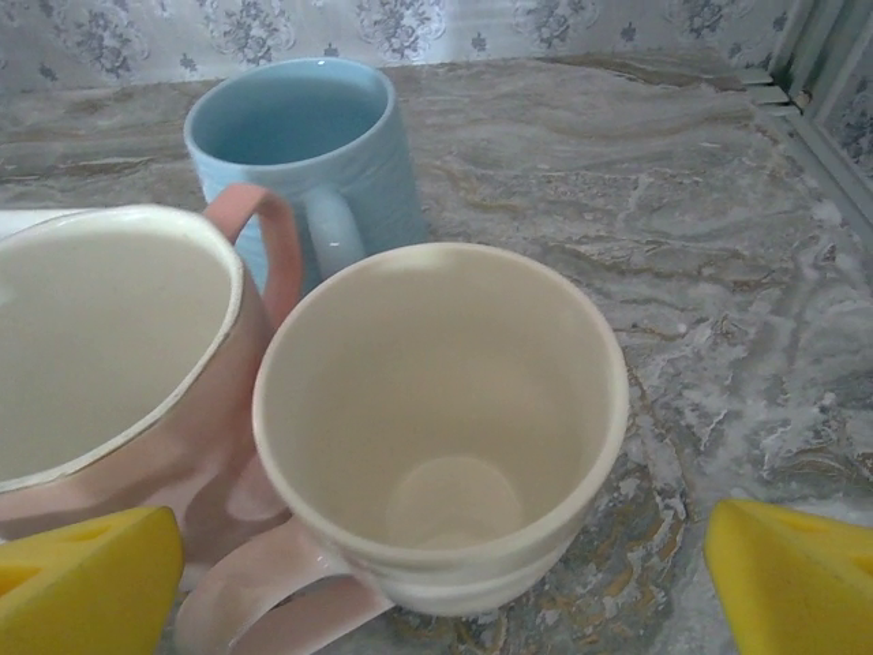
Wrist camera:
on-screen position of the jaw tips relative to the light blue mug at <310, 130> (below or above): below
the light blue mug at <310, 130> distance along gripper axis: 21.5 cm
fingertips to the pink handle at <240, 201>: 12.0 cm
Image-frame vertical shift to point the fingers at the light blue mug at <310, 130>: up
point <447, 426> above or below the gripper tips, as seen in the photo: above
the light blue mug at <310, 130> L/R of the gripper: left
